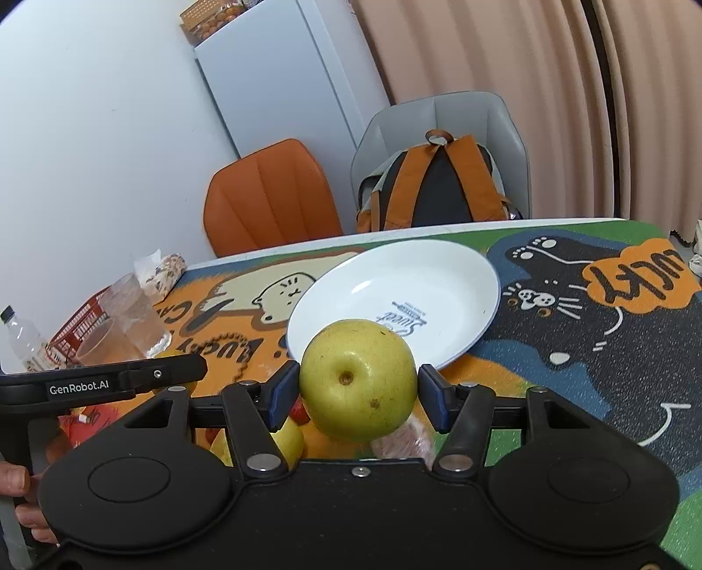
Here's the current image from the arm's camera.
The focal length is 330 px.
Would you say the yellow-green pear is wider than 2 centimetres?
=> Yes
How far is the yellow-green pear from where the picture was taken? Give it in centimetres.
=> Approximately 11.9 centimetres.
